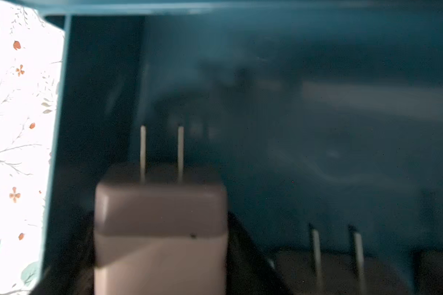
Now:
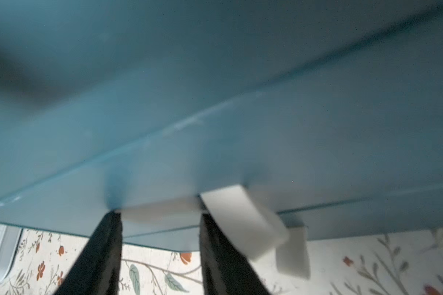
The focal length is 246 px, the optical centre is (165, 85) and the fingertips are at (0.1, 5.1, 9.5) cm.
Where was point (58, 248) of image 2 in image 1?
[12, 42]
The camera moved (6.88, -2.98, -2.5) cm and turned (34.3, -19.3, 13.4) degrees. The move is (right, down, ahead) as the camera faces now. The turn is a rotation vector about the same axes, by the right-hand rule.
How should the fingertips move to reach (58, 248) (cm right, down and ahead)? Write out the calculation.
In image 1: (12, 42)
Lens distortion: small
Without the rotation = (12, 42) rotated by (-34.3, 19.3, -13.4) degrees = (113, 220)
Parallax in x = 113 - 58 = 55 px
Pixels from centre = 113 - 165 = -52 px
Depth = (focal length × move right - pixels from centre × move ahead) / parallax = (246 × 6.88 - (-52) × (-2.5)) / 55 = (1692.48 - 130) / 55 = 1562.48 / 55 = 28.4 cm
Right of the camera ≈ -12.3 cm
Down from the camera ≈ 17.5 cm
Offset = (right, down, depth) - fingertips = (-12.3, 17.5, 28.4) - (0.1, 5.1, 9.5) = (-12.4, 12.4, 18.9) cm
Is that point where the fingertips would close? no
